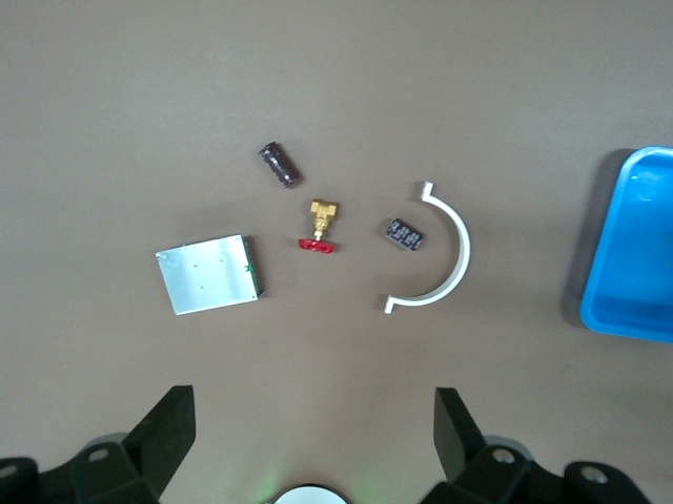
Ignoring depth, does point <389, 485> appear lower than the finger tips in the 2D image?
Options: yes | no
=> yes
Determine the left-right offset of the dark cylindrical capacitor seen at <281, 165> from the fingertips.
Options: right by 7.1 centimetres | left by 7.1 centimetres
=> left by 7.1 centimetres
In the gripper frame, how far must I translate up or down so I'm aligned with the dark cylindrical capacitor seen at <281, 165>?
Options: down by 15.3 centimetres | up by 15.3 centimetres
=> up by 15.3 centimetres
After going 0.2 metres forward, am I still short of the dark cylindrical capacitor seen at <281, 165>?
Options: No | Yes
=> Yes
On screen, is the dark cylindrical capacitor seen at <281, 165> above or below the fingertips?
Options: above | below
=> above
